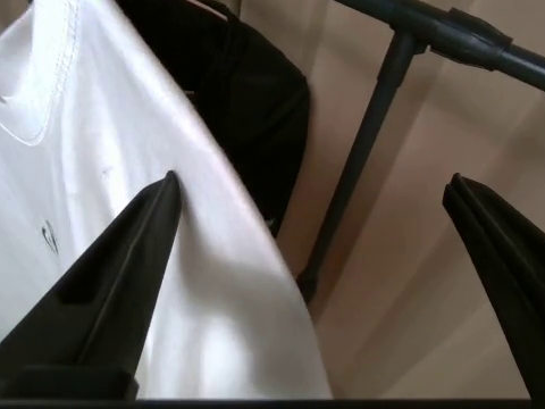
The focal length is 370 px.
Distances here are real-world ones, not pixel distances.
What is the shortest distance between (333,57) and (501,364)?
0.629m

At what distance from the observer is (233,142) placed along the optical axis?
2.307ft

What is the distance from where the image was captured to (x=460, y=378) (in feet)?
2.408

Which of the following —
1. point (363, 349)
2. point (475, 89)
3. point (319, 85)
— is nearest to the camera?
point (475, 89)

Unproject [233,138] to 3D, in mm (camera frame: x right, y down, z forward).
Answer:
(-73, -127, 707)

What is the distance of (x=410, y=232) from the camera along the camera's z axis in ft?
2.171

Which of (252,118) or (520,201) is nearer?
(520,201)

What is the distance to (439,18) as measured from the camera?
267mm

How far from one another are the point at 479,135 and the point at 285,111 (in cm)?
33.4

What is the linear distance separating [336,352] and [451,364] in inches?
13.67

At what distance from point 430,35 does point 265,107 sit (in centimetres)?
43.0

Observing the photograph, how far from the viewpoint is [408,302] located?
73.9cm

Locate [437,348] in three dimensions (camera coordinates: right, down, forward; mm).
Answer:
(346, 300, 742)

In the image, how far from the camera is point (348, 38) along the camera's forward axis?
582 millimetres

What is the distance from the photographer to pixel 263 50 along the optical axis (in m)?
0.623

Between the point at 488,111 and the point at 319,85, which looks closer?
the point at 488,111

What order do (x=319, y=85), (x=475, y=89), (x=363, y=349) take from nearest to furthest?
(x=475, y=89), (x=319, y=85), (x=363, y=349)

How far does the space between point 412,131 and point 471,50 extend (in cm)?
31.8

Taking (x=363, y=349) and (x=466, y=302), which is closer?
(x=466, y=302)

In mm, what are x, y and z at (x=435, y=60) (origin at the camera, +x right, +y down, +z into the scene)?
(225, -198, 493)

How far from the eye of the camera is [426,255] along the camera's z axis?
65.9 cm

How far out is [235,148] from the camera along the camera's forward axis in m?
0.709

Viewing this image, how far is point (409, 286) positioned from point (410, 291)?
11 millimetres
